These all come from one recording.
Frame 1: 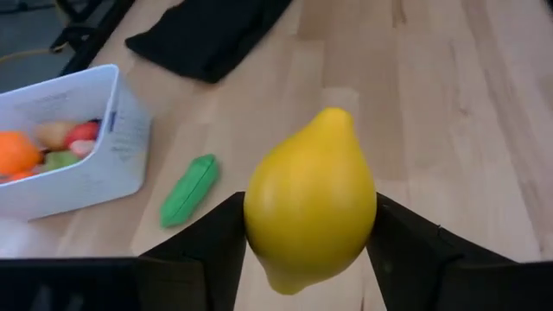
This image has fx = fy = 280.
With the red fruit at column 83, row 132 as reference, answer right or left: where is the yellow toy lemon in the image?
Right.

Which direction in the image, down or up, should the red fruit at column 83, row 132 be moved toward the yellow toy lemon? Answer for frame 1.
Down.

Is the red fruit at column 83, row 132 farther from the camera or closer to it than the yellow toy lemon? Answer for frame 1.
Farther.

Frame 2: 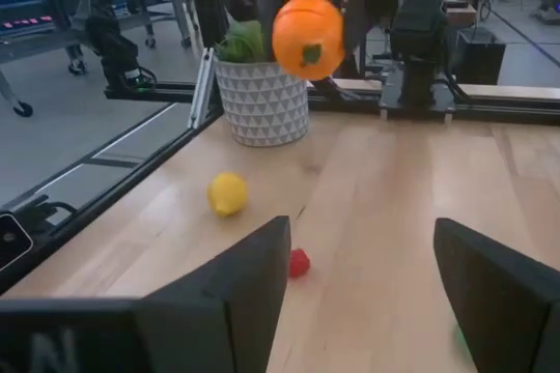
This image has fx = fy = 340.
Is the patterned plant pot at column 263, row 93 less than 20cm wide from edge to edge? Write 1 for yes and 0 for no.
1

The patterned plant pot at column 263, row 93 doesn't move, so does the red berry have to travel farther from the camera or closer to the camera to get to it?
Farther.

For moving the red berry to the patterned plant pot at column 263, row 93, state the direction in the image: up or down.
Up.

